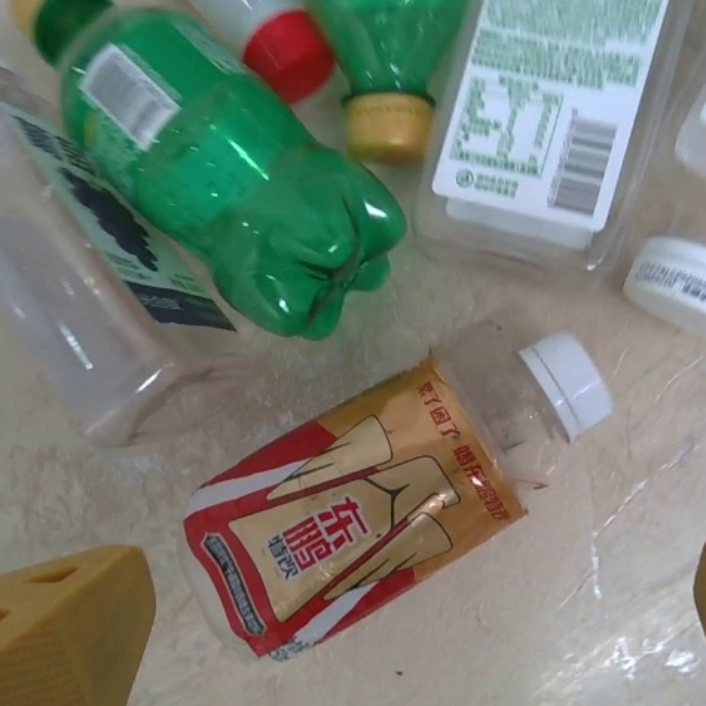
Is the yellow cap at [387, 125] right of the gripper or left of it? left
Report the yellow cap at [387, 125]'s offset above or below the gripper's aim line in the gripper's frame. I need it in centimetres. up by 5.6
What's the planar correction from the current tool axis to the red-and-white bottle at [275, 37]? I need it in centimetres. left by 4.9, then up by 8.3
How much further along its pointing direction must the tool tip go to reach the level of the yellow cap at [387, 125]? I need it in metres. 0.131
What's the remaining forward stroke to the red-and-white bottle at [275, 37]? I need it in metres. 0.156
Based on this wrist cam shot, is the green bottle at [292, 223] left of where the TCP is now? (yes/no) Yes
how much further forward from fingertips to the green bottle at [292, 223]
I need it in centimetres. 9.4
